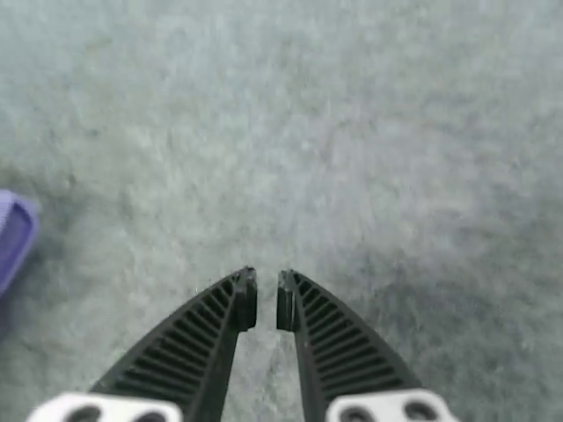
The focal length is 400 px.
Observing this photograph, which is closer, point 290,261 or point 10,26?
point 290,261

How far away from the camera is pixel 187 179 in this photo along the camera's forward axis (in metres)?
0.24

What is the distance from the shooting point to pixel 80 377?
0.20 metres

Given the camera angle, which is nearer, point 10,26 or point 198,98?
point 198,98

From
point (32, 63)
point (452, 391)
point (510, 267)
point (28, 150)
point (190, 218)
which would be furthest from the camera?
point (32, 63)

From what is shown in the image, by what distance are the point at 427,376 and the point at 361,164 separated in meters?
0.12

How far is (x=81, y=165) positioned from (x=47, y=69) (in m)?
0.10

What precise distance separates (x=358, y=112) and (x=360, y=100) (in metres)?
0.01

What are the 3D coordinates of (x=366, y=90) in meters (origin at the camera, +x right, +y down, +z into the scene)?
(0.051, -0.082, 0.267)

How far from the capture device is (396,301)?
0.659 ft

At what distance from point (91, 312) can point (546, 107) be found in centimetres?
29.3

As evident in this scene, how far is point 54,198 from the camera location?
0.25 metres

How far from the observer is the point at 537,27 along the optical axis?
0.28 metres

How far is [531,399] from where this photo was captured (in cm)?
17.6

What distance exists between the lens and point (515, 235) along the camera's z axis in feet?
0.69

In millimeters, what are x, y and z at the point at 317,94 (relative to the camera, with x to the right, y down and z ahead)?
(18, -79, 269)

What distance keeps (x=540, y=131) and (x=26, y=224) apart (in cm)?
29.9

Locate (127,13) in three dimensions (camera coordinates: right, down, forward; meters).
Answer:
(-0.133, -0.162, 0.325)

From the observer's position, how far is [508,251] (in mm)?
208

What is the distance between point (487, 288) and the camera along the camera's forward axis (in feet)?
0.66

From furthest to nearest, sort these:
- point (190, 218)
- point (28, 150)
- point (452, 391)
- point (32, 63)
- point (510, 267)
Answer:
1. point (32, 63)
2. point (28, 150)
3. point (190, 218)
4. point (510, 267)
5. point (452, 391)

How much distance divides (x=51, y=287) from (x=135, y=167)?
84mm

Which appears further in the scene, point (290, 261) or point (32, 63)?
point (32, 63)
